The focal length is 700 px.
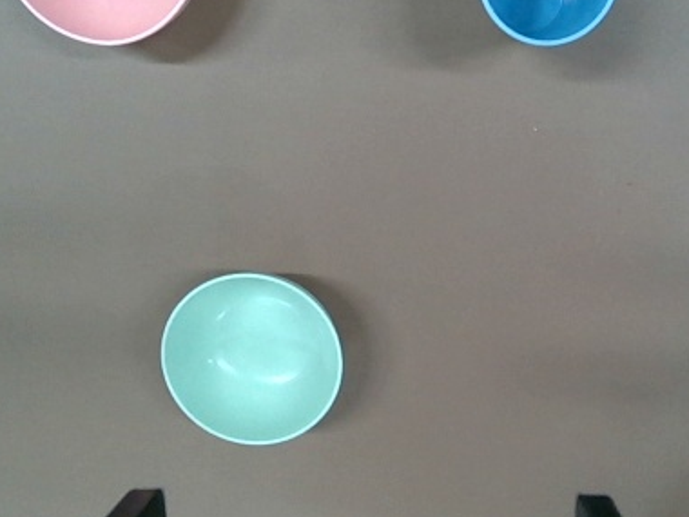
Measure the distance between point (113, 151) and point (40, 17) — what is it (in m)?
0.109

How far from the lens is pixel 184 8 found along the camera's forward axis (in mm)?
529

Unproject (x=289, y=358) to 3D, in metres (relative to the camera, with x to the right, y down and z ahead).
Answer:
(-0.043, 0.080, 0.571)

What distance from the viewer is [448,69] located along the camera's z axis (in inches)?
20.25

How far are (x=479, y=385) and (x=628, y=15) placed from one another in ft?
1.009

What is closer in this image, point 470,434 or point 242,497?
point 470,434

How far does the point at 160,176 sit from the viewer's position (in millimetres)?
562

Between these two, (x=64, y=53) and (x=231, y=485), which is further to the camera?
(x=231, y=485)

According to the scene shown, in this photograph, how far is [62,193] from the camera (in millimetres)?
575

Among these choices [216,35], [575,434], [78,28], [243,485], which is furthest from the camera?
[243,485]

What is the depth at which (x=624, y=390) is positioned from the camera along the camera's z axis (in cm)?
55.4

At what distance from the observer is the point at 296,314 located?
55.8cm

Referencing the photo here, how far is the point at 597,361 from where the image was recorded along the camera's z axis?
55.1 centimetres

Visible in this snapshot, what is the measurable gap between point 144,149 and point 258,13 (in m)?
0.136

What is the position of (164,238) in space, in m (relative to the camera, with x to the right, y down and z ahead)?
(-0.141, -0.016, 0.574)

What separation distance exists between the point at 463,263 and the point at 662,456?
0.780 feet

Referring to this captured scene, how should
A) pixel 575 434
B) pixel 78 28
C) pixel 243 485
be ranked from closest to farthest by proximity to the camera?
1. pixel 78 28
2. pixel 575 434
3. pixel 243 485

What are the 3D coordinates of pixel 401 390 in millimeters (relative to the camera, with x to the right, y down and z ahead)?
(48, 109, 579)

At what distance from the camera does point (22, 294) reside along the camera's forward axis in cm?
59.9

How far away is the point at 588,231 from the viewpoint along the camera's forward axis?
20.78 inches

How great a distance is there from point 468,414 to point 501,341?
6.9cm

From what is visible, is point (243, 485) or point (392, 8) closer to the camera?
point (392, 8)

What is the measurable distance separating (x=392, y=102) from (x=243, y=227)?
152 mm
